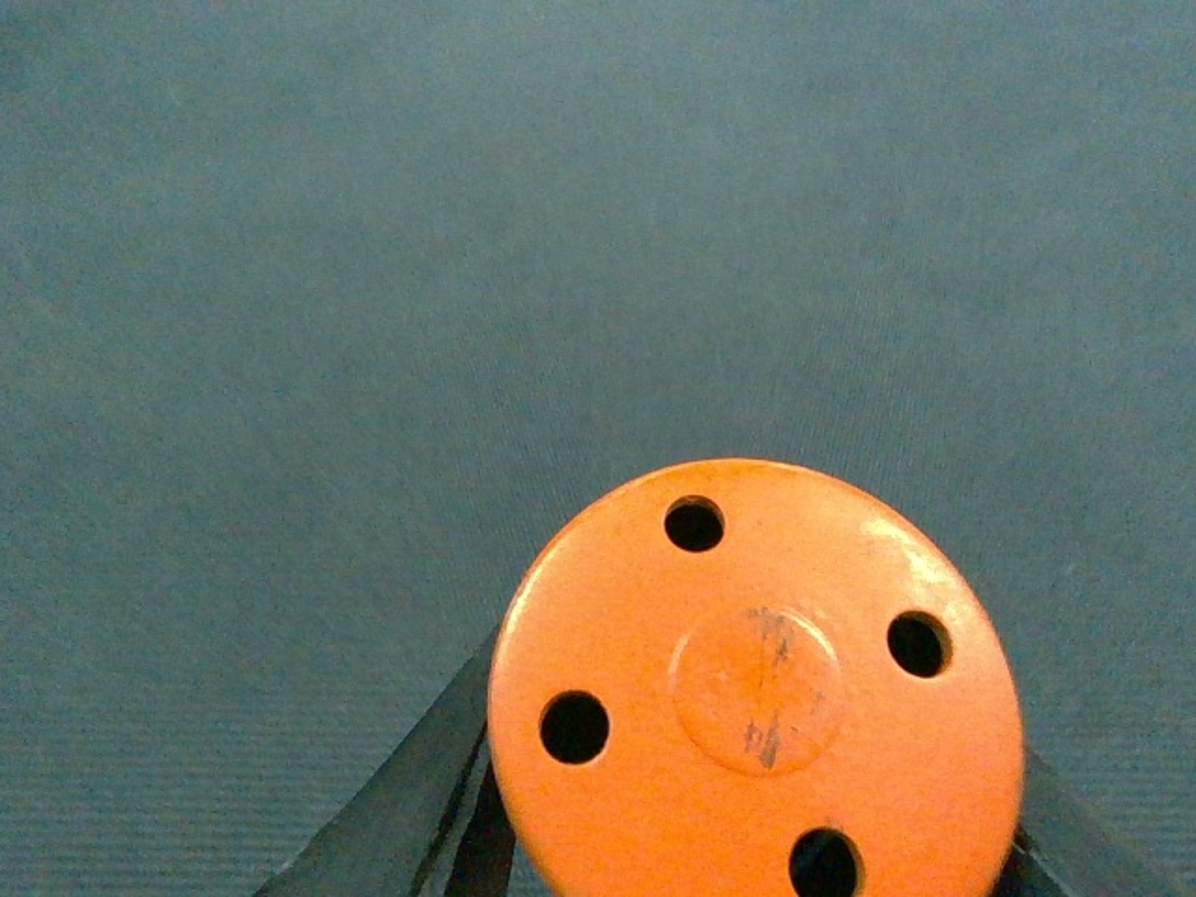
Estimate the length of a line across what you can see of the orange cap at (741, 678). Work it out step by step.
Physical size ~ 4.7 cm
Endpoints: (492, 678), (1010, 678)
Apparent size = 1010 - 492 = 518 px
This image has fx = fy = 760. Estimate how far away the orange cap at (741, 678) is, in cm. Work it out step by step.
Distance from the camera = focal length * physical size / apparent size = 760 * 4.7 / 518 = 6.9 cm
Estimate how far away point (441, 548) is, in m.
0.231
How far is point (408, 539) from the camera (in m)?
0.234
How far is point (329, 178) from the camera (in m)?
0.375
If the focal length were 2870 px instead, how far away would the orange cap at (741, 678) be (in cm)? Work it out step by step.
Distance from the camera = focal length * physical size / apparent size = 2870 * 4.7 / 518 = 26.0 cm
